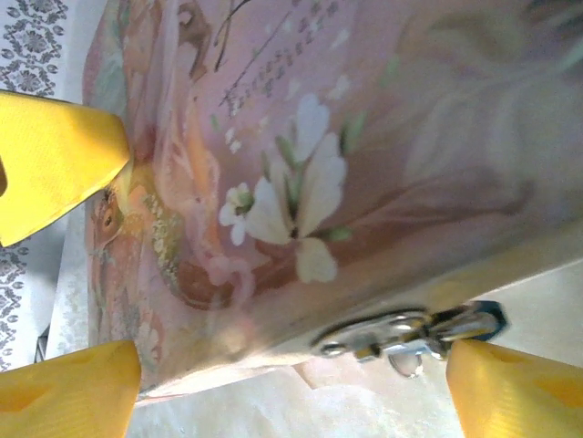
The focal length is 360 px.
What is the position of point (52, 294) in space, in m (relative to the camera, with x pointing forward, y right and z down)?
(0.628, -0.424, 0.126)

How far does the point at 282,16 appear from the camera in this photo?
0.236 ft

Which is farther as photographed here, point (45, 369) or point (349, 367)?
point (349, 367)

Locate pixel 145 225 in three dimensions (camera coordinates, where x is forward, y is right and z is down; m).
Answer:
(0.111, -0.045, 0.001)

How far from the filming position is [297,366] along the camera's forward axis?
0.17 m

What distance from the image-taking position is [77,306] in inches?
18.46

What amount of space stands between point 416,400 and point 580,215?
0.12 m

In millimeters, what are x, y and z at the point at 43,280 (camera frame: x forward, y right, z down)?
(615, -431, 100)

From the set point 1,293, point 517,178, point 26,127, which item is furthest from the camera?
point 1,293

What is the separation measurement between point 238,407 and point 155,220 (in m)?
0.14

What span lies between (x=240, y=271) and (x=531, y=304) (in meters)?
0.09

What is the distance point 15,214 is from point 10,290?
602 mm

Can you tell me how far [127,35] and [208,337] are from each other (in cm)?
12.9

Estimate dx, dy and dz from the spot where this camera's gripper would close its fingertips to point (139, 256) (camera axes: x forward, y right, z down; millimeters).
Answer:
(18, -48, -25)

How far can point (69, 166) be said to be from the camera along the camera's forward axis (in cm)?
12.0

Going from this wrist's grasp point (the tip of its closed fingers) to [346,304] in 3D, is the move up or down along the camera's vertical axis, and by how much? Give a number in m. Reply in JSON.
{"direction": "up", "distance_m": 0.023}

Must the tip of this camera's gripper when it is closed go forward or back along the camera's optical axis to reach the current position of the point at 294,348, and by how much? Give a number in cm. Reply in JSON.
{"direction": "back", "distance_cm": 2.9}

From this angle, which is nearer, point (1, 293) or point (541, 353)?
point (541, 353)

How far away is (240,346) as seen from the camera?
0.232 ft

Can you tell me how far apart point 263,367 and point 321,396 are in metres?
0.10

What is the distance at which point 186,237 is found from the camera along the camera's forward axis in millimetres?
92

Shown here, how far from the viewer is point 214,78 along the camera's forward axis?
0.09 meters

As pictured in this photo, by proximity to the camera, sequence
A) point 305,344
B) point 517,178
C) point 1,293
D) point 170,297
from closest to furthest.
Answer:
1. point 517,178
2. point 305,344
3. point 170,297
4. point 1,293

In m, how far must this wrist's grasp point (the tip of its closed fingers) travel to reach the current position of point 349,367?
0.07

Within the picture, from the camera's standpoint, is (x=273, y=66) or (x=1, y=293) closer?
(x=273, y=66)

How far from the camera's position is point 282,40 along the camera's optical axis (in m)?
0.07

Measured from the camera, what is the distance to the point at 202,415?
229mm
